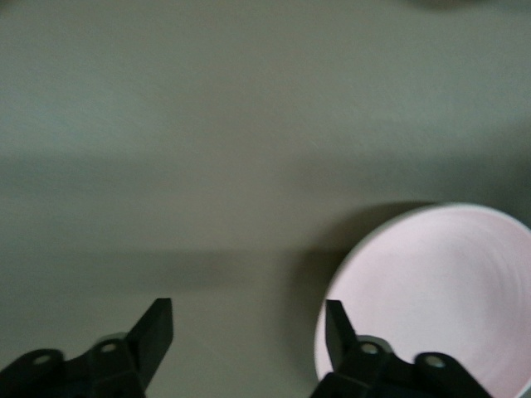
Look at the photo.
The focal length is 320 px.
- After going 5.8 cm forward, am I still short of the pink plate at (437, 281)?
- yes
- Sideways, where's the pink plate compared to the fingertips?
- right 15.0 cm
